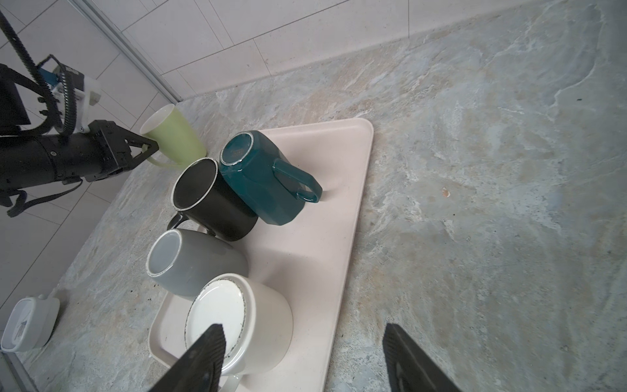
If the green mug at column 166, row 127 were pushed a little toward the left edge of the frame, would it get farther from the centre? Answer: Yes.
Suppose a robot must pull the green mug at column 166, row 127, not push it, so it ends up further off-centre in the image. Which side of the green mug at column 166, row 127 should the gripper hold, right or left? Answer: Left.
Picture a shutter sliding up over the image from the bottom. Which gets covered first: the grey mug at column 188, row 256 or the green mug at column 166, row 127? Answer: The grey mug.
A horizontal line sweeps up the photo from the bottom edge. Which of the white mug at column 236, row 302 or the dark teal mug at column 271, row 184 does it touch first? Answer: The white mug.
